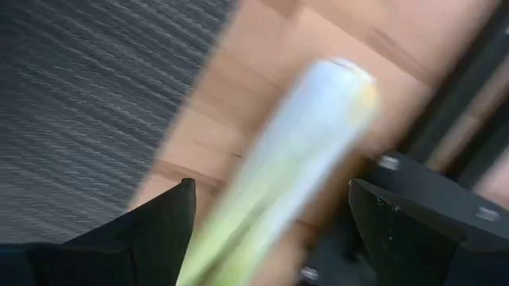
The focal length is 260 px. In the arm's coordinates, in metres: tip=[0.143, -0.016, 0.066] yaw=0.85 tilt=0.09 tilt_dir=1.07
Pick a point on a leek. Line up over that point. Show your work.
Leek: at (277, 175)
Where the gripper would land: (260, 139)
Error right in the picture ≈ 0.009 m
Error up in the picture ≈ -0.020 m
Picture right, in the arm's axes = (cos(yaw), sin(yaw)) = (cos(0.85), sin(0.85)) = (0.660, 0.751)
Picture up, in the arm's axes = (-sin(yaw), cos(yaw)) = (-0.751, 0.660)
Move = error right × picture right + error up × picture up = 0.009 × (0.660, 0.751) + (-0.020) × (-0.751, 0.660) = (0.021, -0.006) m
Goal = tip + move = (0.143, -0.016) + (0.021, -0.006) = (0.164, -0.022) m
Length of the move = √(0.021² + (-0.006)²) = 0.022 m
Already lined up (within 0.02 m)? 0.022 ≥ 0.02, so no
